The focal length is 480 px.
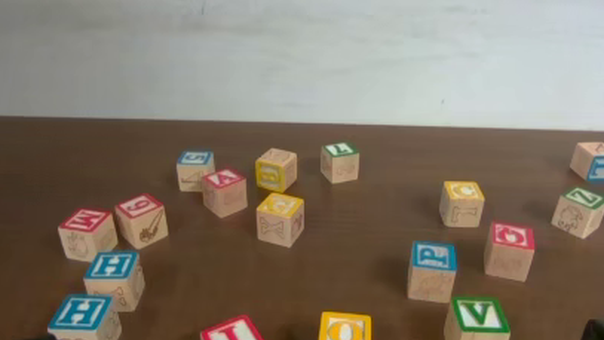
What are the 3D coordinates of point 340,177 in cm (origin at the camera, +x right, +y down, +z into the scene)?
(4.1, 0.8, 50.4)

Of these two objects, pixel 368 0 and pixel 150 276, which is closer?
pixel 150 276

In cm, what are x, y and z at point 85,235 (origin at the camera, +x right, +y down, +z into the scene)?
(-17.2, 5.2, 38.3)

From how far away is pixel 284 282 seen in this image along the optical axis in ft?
1.194

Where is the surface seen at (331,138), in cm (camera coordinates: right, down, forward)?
(3.7, -3.8, 60.1)

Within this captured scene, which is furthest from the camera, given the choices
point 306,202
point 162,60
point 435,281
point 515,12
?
point 162,60

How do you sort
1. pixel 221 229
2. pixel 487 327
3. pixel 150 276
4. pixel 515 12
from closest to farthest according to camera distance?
pixel 487 327 → pixel 150 276 → pixel 221 229 → pixel 515 12

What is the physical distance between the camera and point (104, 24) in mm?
611

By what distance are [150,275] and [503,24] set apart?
19.04 inches

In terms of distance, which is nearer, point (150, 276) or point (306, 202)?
point (150, 276)

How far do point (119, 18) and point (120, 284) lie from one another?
396 mm

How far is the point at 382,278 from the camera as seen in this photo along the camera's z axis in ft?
1.212

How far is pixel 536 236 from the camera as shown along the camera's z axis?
1.374ft

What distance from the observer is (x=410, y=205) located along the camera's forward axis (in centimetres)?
46.3

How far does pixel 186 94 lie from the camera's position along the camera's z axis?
64.6cm

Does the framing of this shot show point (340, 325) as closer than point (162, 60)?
Yes

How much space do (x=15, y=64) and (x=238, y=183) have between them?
15.91 inches

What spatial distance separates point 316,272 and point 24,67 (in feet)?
1.689

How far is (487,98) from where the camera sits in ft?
2.030

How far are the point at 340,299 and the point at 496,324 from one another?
10.9 centimetres

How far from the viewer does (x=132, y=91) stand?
2.132ft

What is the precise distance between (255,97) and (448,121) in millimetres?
257

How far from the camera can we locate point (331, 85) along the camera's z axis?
62.5cm
